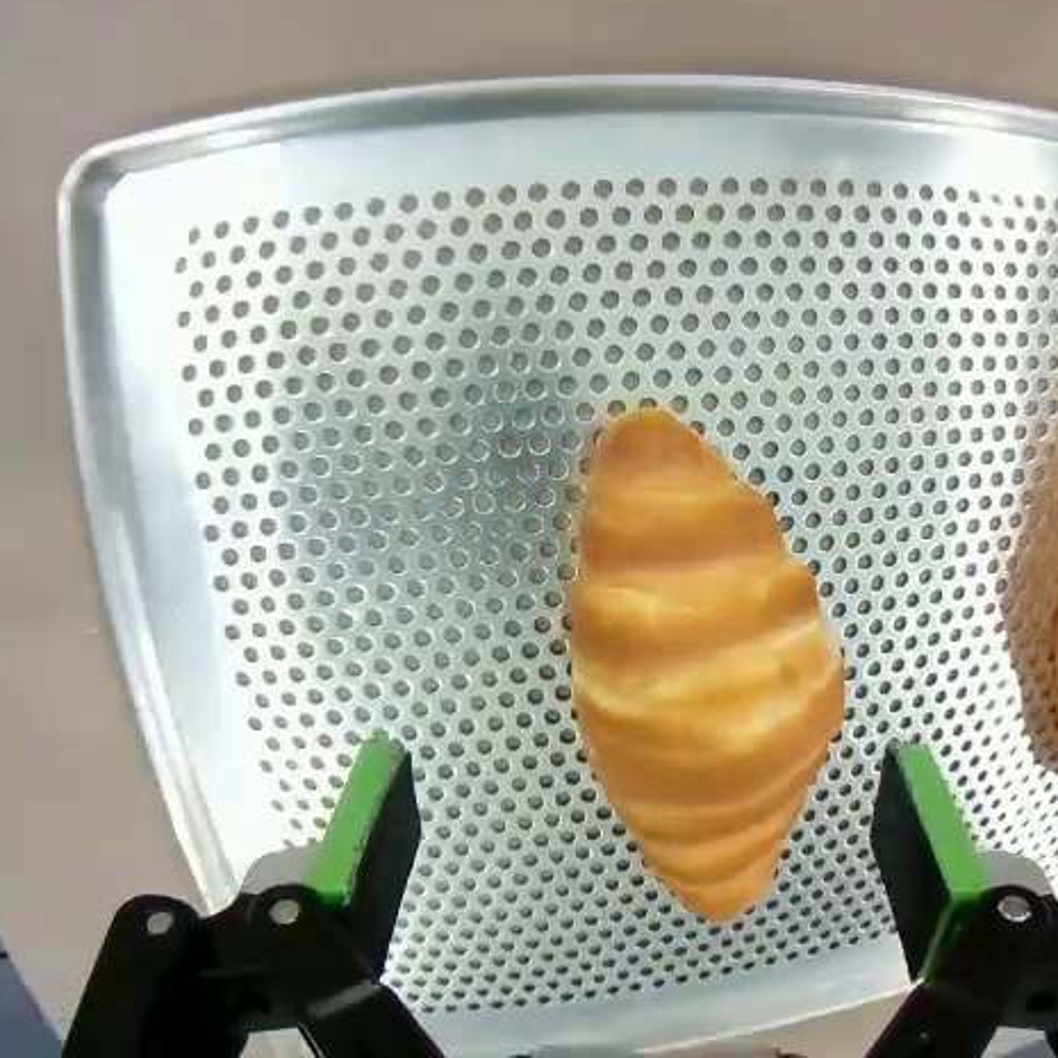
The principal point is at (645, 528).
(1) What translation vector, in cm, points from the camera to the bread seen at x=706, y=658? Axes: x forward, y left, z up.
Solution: (18.1, -1.3, -2.9)
